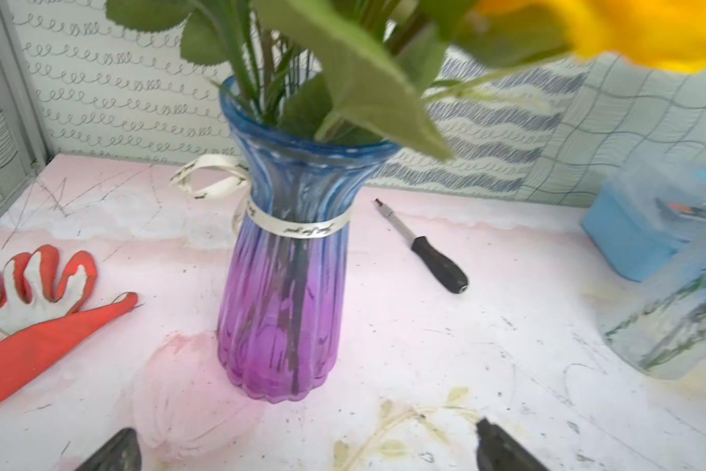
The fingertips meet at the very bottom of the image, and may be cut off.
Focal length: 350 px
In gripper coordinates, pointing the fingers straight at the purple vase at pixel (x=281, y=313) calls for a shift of 18mm left and 47mm down.
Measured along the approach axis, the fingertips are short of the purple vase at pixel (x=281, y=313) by 121mm.
